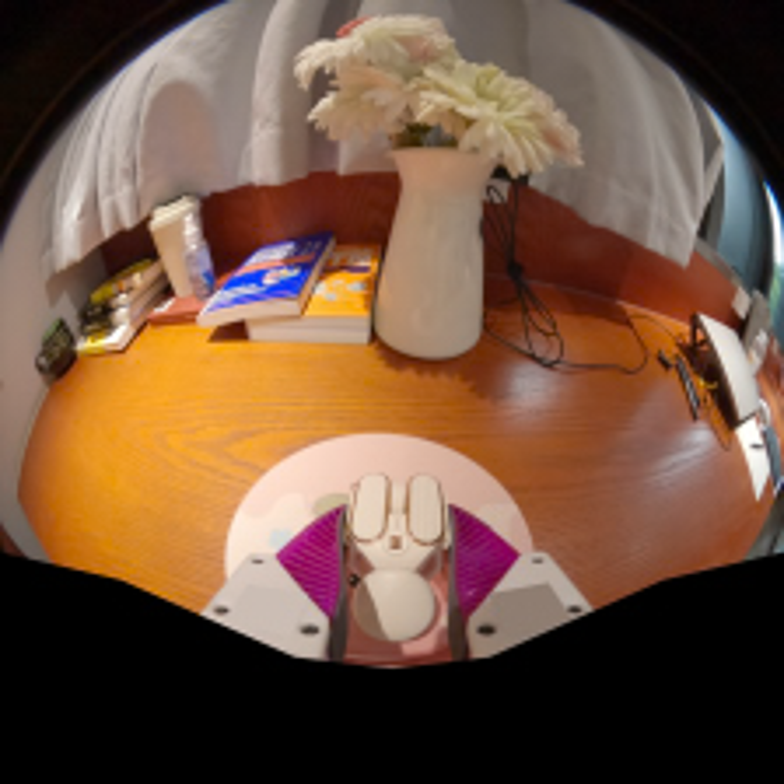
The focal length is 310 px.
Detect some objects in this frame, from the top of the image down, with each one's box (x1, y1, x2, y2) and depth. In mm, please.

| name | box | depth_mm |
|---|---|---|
| white vase | [374, 147, 494, 360] | 294 |
| clear plastic bottle | [182, 214, 214, 301] | 327 |
| blue book | [196, 231, 336, 326] | 343 |
| orange book | [245, 245, 382, 343] | 335 |
| round pink mat | [224, 434, 532, 574] | 233 |

